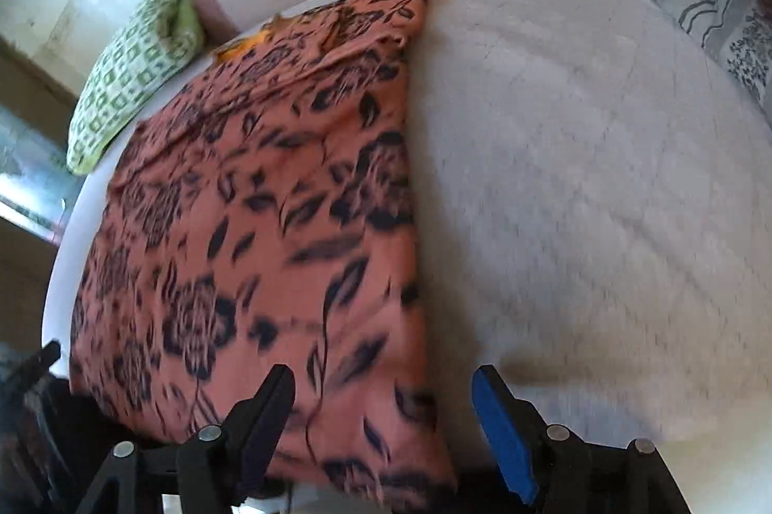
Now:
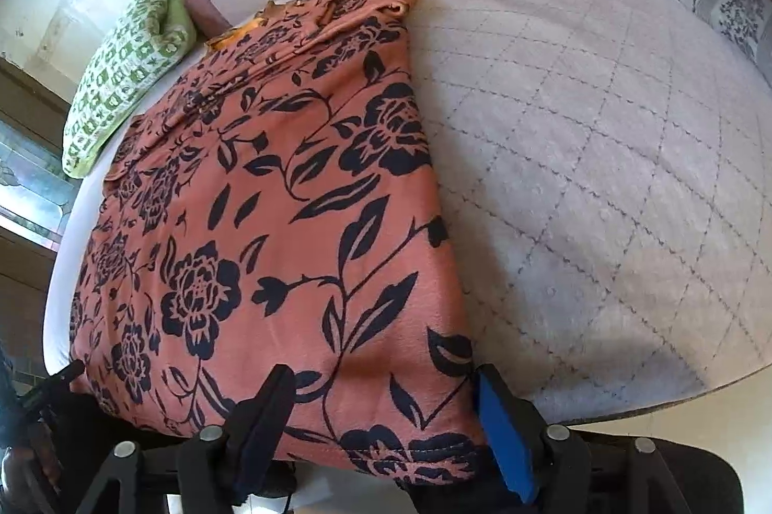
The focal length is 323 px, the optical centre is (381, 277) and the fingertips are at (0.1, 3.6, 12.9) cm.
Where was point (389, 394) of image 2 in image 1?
[362, 433]
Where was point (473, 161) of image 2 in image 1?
[454, 220]
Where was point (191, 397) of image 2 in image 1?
[189, 414]
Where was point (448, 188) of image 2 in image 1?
[428, 248]
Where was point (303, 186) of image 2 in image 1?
[295, 231]
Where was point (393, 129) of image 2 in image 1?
[381, 183]
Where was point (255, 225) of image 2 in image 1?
[250, 264]
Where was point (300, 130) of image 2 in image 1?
[295, 171]
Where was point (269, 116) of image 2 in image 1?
[267, 152]
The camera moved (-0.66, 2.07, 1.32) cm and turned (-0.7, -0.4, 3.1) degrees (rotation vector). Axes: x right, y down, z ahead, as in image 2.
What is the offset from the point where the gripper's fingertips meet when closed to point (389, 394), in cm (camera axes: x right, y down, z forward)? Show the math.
Match in image 1: (362, 433)
Lens distortion: too large to triangulate
Depth by eye ≈ 10.5 cm
Right of the camera ≈ 0.3 cm
Down from the camera ≈ 4.0 cm
Offset = (right, down, depth) - fingertips = (0.3, 4.0, 10.5) - (0.1, 3.6, 12.9) = (0.2, 0.4, -2.4) cm
Between the fingers? yes
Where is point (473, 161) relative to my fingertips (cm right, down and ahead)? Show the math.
Match in image 1: (454, 220)
Lens distortion: too large to triangulate
Depth by eye ≈ 13.5 cm
Right of the camera ≈ 4.1 cm
Down from the camera ≈ -5.3 cm
Offset = (right, down, depth) - fingertips = (4.1, -5.3, 13.5) - (0.1, 3.6, 12.9) = (4.0, -8.9, 0.6) cm
Between the fingers? no
